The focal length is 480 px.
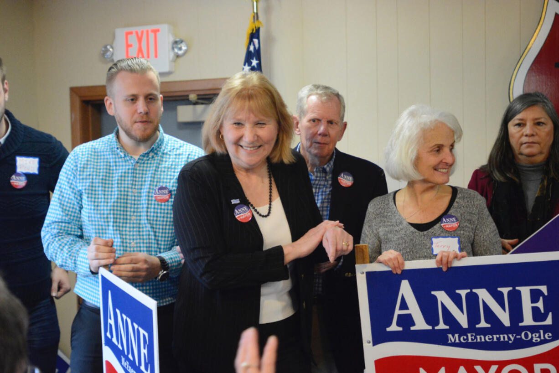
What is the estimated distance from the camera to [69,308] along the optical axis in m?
3.95

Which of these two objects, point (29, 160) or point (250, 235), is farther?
point (29, 160)

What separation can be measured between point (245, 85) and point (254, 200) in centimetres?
38

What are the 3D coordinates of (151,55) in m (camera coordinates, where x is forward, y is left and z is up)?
(3.68, 0.98, 1.00)

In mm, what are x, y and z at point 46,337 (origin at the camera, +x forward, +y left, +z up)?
(2258, 1094, -710)

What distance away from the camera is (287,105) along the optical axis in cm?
343

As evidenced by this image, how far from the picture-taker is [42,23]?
3.97 m

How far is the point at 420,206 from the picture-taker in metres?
1.73

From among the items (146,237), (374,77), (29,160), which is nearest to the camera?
(146,237)

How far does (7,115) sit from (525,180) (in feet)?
8.26

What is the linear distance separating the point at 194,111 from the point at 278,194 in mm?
2297

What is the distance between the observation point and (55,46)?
3953 mm

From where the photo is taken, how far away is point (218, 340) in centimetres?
151

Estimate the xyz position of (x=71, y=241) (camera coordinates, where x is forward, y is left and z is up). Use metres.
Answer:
(1.83, 0.79, -0.21)

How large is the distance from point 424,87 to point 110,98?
6.99ft

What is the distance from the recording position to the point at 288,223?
5.32 ft

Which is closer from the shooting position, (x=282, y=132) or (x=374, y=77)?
(x=282, y=132)

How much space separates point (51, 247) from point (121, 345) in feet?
2.17

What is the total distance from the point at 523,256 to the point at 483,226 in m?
0.20

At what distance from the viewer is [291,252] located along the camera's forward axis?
1510mm

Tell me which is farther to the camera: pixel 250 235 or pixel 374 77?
pixel 374 77

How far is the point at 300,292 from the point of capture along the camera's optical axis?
1.61 m

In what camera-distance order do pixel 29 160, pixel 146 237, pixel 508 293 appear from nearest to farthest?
pixel 508 293 → pixel 146 237 → pixel 29 160
